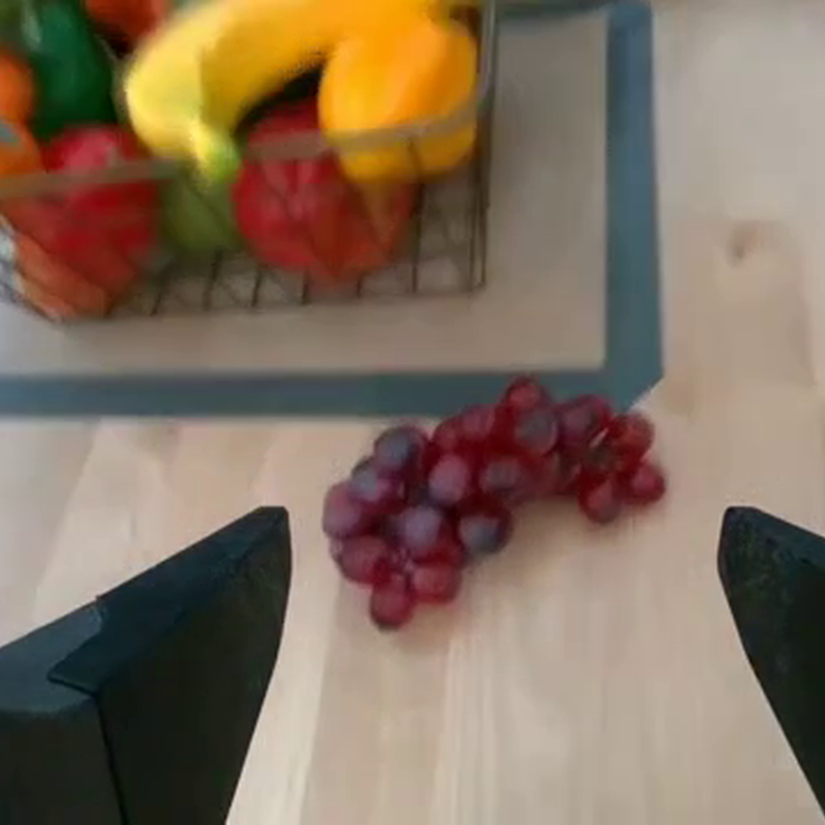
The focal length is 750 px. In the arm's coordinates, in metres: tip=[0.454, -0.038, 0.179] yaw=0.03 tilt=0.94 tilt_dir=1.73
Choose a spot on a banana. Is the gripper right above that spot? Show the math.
Banana: pixel (234, 46)
Going straight down, the gripper lands at: (561, 752)
Error right in the picture ≈ -0.088 m
Error up in the picture ≈ 0.212 m
Picture right, in the arm's axes = (cos(yaw), sin(yaw)) = (cos(0.03), sin(0.03)) = (1.000, 0.030)
Picture up, in the arm's axes = (-sin(yaw), cos(yaw)) = (-0.030, 1.000)
Move = error right * picture right + error up * picture up = -0.088 * (1.000, 0.030) + 0.212 * (-0.030, 1.000) = (-0.094, 0.209) m
Goal = tip + move = (0.454, -0.038) + (-0.094, 0.209) = (0.360, 0.171) m
Distance to move = sqrt((-0.094)^2 + 0.209^2) = 0.229 m
Lined up (within 0.02 m)? 0.229 >= 0.02, so no
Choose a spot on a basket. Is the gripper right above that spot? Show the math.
Basket: pixel (402, 250)
Going straight down, the gripper lands at: (561, 752)
Error right in the picture ≈ -0.056 m
Error up in the picture ≈ 0.232 m
Picture right, in the arm's axes = (cos(yaw), sin(yaw)) = (cos(0.03), sin(0.03)) = (1.000, 0.030)
Picture up, in the arm's axes = (-sin(yaw), cos(yaw)) = (-0.030, 1.000)
Move = error right * picture right + error up * picture up = -0.056 * (1.000, 0.030) + 0.232 * (-0.030, 1.000) = (-0.063, 0.230) m
Goal = tip + move = (0.454, -0.038) + (-0.063, 0.230) = (0.391, 0.192) m
Distance to move = sqrt((-0.063)^2 + 0.230^2) = 0.238 m
Lined up (within 0.02 m)? 0.238 >= 0.02, so no
